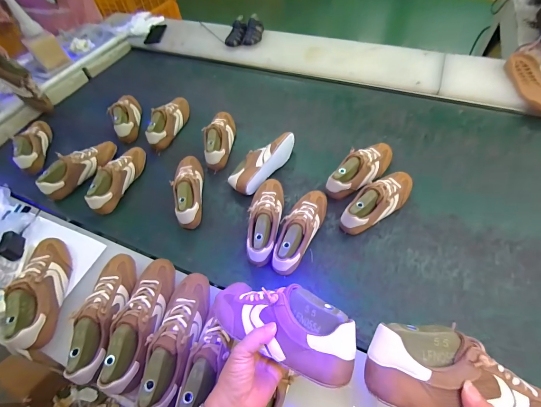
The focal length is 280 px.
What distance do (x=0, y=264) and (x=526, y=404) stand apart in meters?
0.936

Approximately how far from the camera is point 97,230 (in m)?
0.770

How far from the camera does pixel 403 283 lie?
0.620 m

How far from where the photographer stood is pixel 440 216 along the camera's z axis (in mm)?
715

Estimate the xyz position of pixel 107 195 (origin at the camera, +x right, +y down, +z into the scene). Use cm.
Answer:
(-44.6, -2.1, 76.9)

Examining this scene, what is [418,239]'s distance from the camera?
684mm

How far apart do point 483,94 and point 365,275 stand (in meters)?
0.769

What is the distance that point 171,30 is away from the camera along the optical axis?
1.316m

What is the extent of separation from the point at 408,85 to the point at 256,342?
1.011 meters

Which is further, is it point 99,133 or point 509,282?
point 99,133

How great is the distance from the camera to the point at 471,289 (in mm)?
601

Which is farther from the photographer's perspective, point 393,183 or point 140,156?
point 140,156

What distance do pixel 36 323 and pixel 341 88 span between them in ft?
3.599

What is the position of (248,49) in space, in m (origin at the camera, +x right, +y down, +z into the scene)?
(-0.093, -0.649, 1.188)

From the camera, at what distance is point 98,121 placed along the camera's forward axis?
1042mm

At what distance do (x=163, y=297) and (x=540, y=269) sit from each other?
80.8cm

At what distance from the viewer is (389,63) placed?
41.74 inches

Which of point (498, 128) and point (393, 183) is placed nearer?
point (393, 183)

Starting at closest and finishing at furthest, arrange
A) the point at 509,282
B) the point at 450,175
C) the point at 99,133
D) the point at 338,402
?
the point at 338,402 → the point at 509,282 → the point at 450,175 → the point at 99,133

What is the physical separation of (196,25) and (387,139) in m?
0.983

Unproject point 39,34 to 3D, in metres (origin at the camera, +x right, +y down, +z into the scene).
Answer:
(-0.860, -0.627, 1.045)

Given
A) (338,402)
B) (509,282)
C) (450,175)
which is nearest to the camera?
(338,402)

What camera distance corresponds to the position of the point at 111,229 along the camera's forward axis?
772 millimetres
